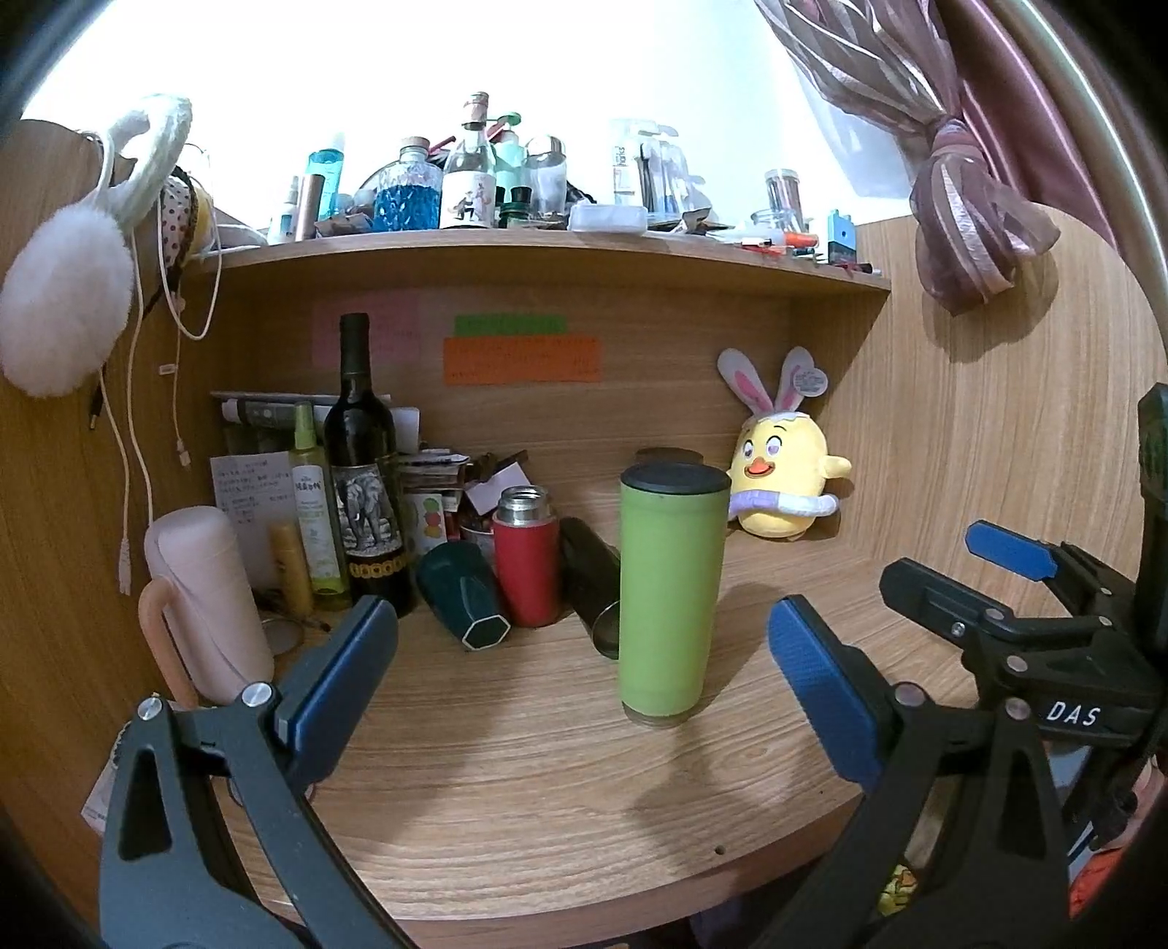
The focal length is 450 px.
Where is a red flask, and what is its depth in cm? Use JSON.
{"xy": [525, 528], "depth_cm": 38.4}
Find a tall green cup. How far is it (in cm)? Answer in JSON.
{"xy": [675, 505], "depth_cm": 23.4}
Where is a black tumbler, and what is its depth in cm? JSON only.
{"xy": [590, 561], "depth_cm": 43.0}
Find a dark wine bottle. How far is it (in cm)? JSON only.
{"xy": [358, 426], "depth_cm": 36.6}
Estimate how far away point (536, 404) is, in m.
0.594
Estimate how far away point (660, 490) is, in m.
0.237
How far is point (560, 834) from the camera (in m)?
0.198
